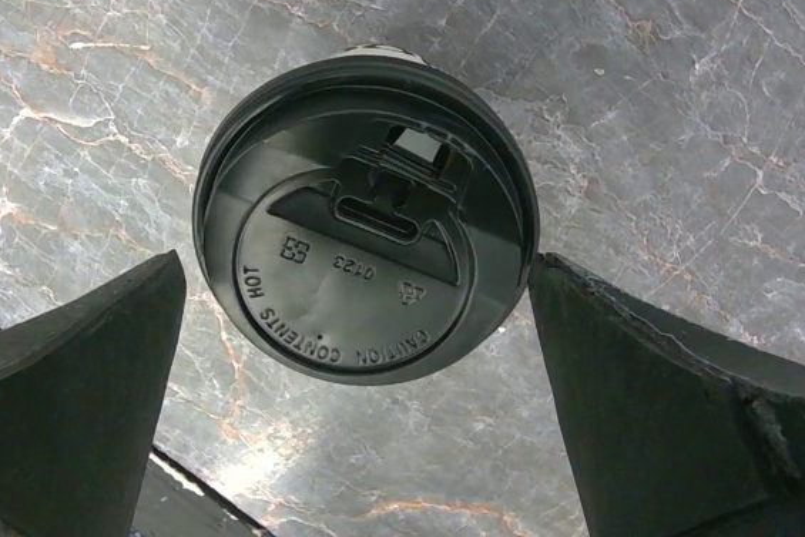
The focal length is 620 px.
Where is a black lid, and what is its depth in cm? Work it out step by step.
Position in the image: (366, 198)
Edges: (216, 294), (515, 144)
Apparent size = sqrt((515 - 216)**2 + (294 - 144)**2) = 335 px
Physical size ~ 8.4 cm
Depth = focal length * physical size / apparent size = 620 * 8.4 / 335 = 15.5 cm
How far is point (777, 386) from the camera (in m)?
0.070
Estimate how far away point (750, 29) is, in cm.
23.6
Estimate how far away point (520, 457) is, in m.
0.332
